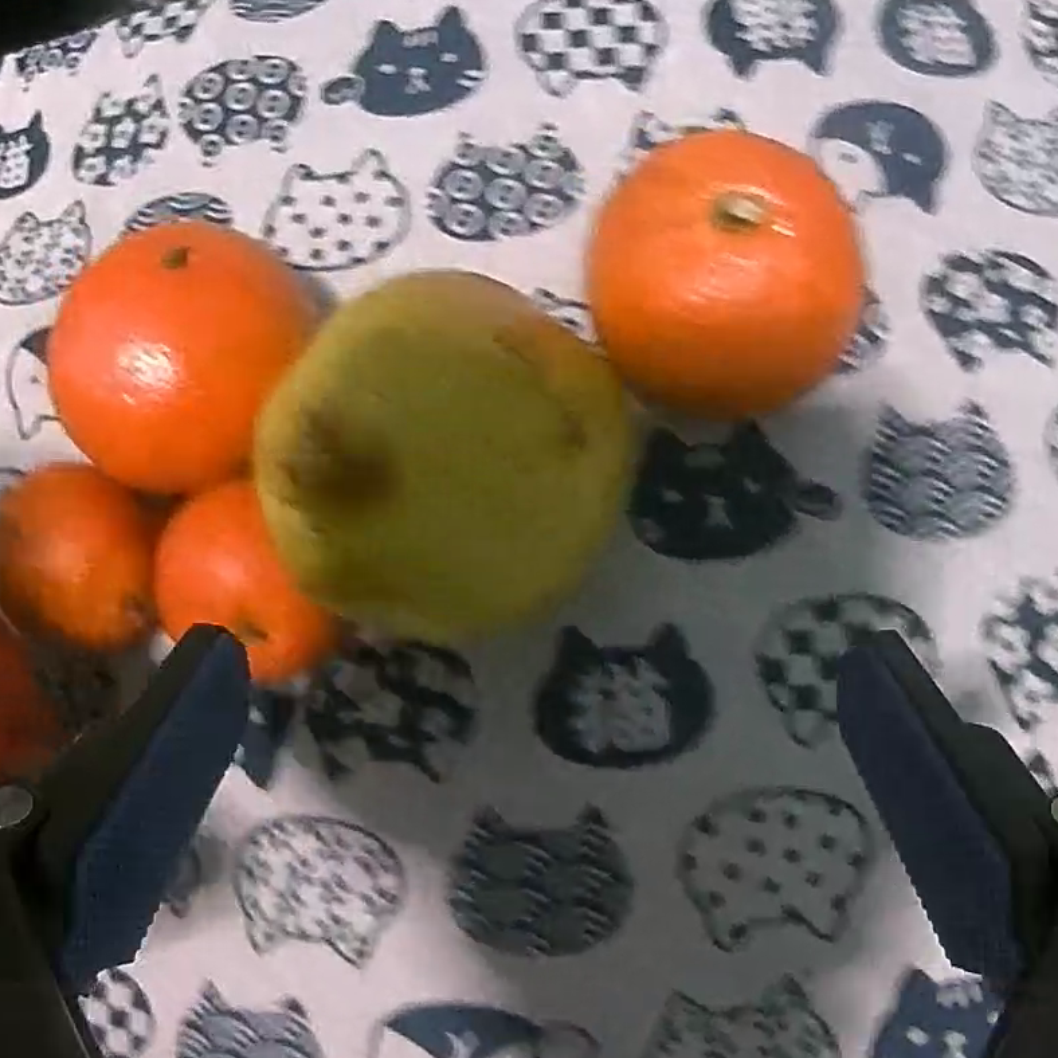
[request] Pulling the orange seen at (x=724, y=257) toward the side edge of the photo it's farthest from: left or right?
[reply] left
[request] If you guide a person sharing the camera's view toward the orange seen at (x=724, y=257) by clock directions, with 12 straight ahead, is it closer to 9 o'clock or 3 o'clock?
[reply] 3 o'clock
